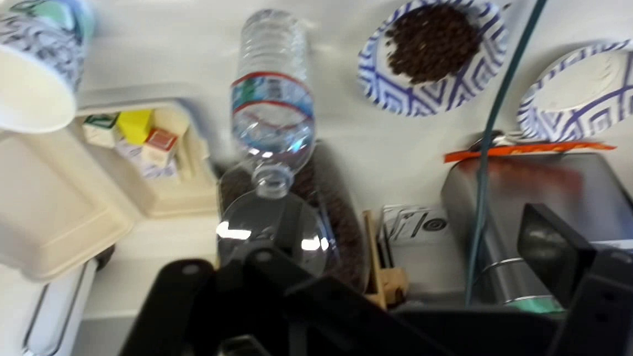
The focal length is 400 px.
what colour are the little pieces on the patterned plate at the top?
they're dark brown.
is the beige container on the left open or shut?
open
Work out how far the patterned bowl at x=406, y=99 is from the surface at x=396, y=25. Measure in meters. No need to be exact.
0.08 meters
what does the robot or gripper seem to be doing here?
handling items on a cluttered table
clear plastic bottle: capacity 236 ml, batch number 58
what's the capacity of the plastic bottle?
the bottle's capacity is 236 ml.
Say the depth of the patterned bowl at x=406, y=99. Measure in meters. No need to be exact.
0.45 meters
